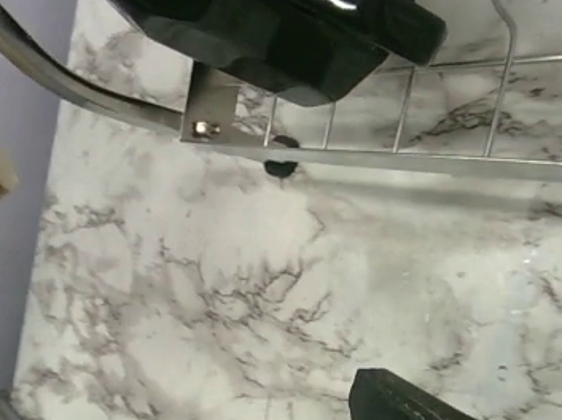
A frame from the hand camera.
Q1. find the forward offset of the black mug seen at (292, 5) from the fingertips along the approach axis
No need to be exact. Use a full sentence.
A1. Depth-wise, along the approach, the black mug seen at (292, 5) lies in front of the fingers by 13cm.

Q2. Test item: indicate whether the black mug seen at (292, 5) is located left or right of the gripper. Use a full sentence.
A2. Compared with the jaws, the black mug seen at (292, 5) is off to the right.

